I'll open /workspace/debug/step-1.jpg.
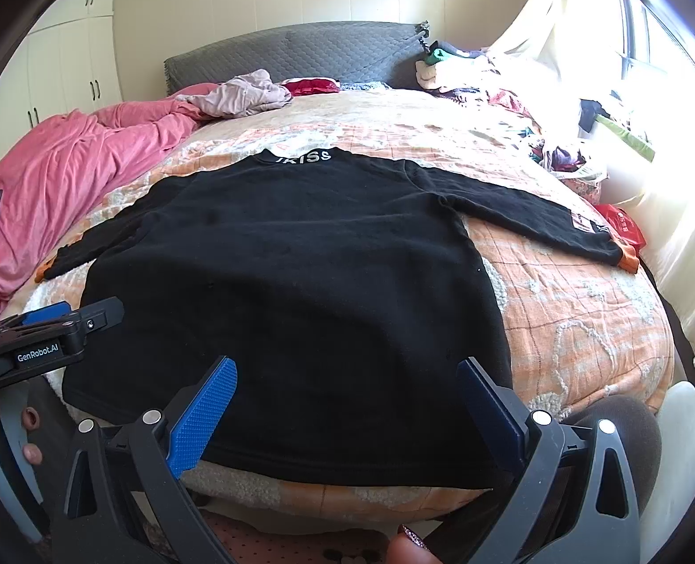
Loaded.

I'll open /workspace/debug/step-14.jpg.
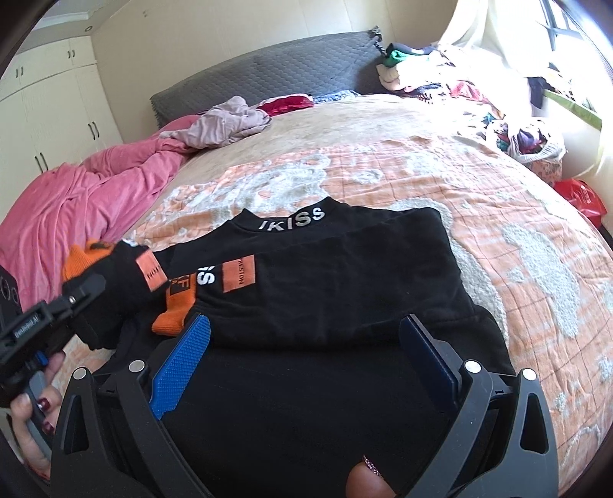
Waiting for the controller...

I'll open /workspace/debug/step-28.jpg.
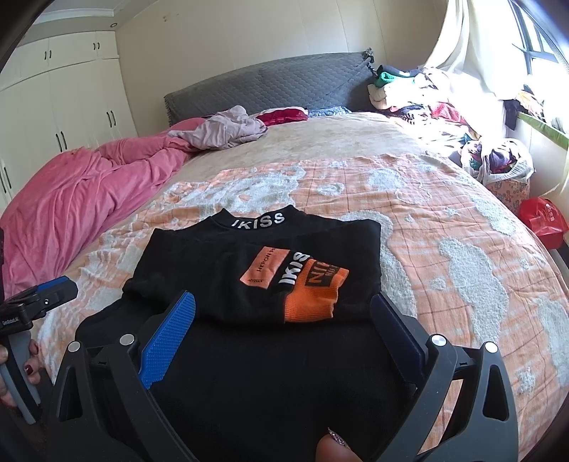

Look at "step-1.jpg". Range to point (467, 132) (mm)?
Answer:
Approx. 641mm
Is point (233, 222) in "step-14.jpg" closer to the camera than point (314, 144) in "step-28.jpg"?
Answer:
Yes
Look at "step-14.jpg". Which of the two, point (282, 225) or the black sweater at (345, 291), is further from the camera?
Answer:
Point (282, 225)
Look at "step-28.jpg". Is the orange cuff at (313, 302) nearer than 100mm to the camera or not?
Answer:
No
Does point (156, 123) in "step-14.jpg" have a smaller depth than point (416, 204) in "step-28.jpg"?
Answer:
No
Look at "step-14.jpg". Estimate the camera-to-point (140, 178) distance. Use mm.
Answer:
Approx. 643mm
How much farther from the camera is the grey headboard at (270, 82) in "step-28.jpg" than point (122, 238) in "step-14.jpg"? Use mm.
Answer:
1144mm
